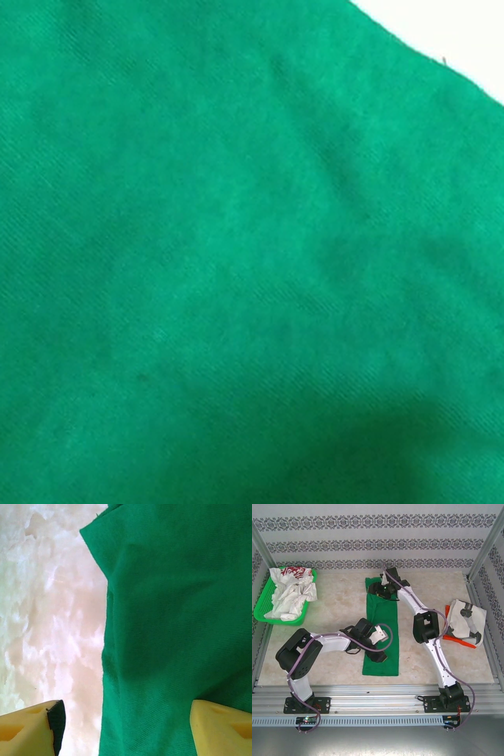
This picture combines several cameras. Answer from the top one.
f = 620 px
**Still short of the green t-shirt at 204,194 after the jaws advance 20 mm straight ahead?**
yes

